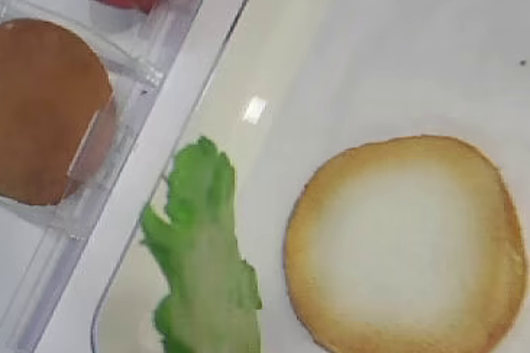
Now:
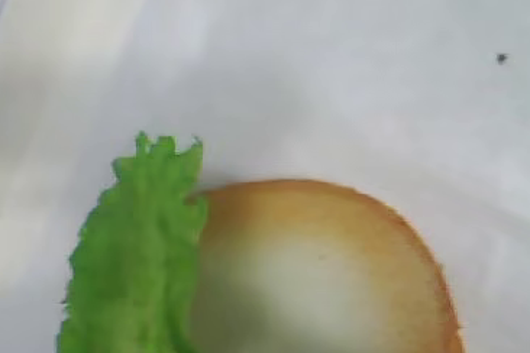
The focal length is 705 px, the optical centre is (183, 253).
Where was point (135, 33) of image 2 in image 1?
[298, 75]
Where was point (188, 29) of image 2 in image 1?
[334, 68]
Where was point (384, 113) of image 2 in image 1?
[460, 99]
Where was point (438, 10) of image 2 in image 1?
[488, 40]
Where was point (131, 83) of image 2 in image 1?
[295, 103]
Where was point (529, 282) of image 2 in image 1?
out of view
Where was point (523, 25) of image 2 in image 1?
out of view
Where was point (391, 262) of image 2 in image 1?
[469, 169]
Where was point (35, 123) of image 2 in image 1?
[230, 135]
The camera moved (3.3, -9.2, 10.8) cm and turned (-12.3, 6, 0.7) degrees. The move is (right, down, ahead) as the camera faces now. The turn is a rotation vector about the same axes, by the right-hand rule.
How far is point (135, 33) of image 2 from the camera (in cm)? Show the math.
Match in image 1: (298, 75)
Lens distortion: small
Without the rotation = (298, 75) rotated by (12.3, -6, -0.7) degrees = (226, -96)
Shift in y = -96 - 33 = -129 px
Pixels from centre = -96 - 253 = -349 px
Depth = (focal length * move down - pixels from centre * move ahead) / shift = (705 * (-9.2) - (-349) * 10.8) / (-129) = (-6486 - (-3769.2)) / (-129) = -2716.8 / (-129) = 21.1 cm
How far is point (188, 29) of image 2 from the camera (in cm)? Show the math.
Match in image 1: (334, 68)
Lens distortion: small
Without the rotation = (334, 68) rotated by (12.3, -6, -0.7) degrees = (264, -103)
Shift in y = -103 - 29 = -132 px
Pixels from centre = -103 - 253 = -356 px
Depth = (focal length * move down - pixels from centre * move ahead) / shift = (705 * (-9.2) - (-356) * 10.8) / (-132) = (-6486 - (-3844.8)) / (-132) = -2641.2 / (-132) = 20.0 cm
